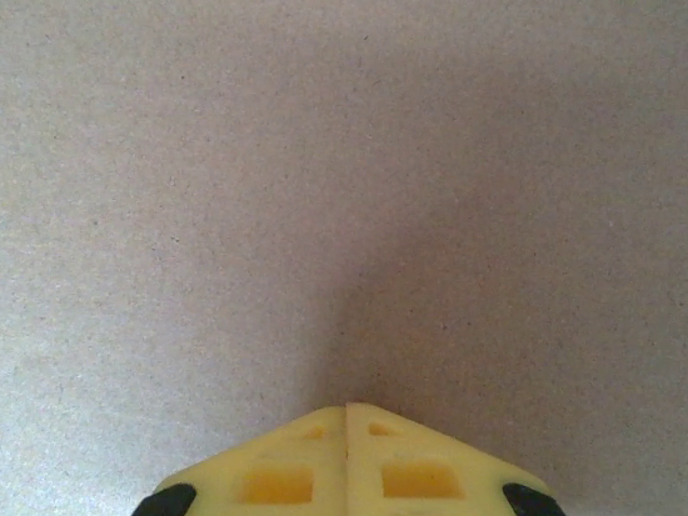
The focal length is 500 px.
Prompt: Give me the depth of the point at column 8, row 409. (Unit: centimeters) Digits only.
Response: 10.4

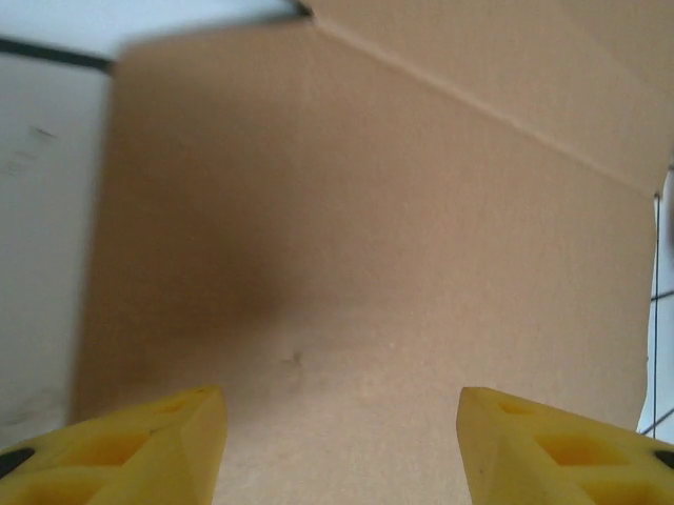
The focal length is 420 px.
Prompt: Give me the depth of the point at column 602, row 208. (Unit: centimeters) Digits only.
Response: 25.5

